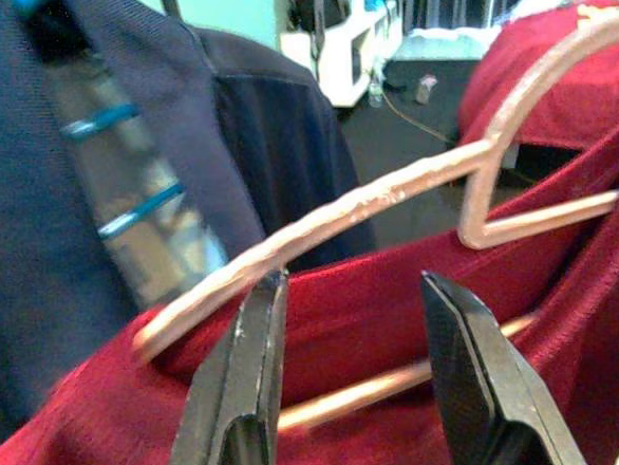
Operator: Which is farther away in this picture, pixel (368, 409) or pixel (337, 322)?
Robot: Pixel (368, 409).
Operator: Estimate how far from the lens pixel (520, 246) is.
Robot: 13.6 cm.
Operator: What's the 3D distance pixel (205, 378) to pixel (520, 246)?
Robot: 10.7 cm.
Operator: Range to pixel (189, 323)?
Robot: 11.2 cm.
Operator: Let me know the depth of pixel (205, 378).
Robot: 7.5 cm.
